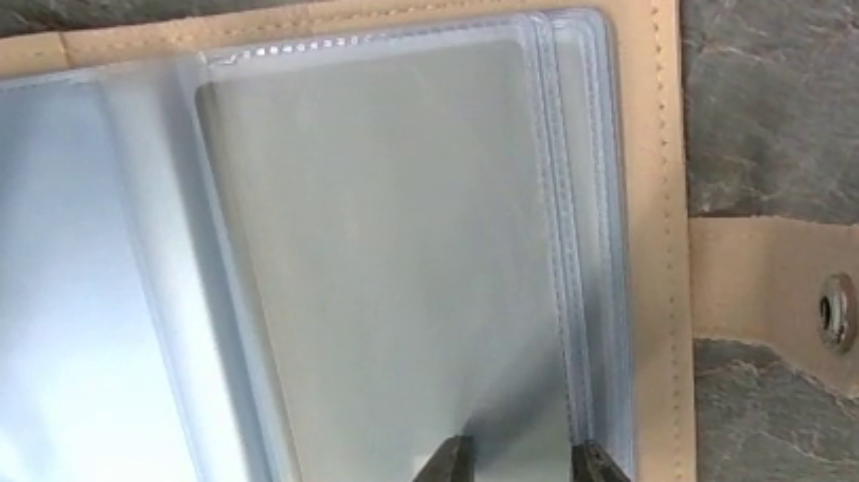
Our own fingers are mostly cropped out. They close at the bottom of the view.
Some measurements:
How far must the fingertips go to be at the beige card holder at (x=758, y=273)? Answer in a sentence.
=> The gap between the jaw tips and the beige card holder is about 0.053 metres.
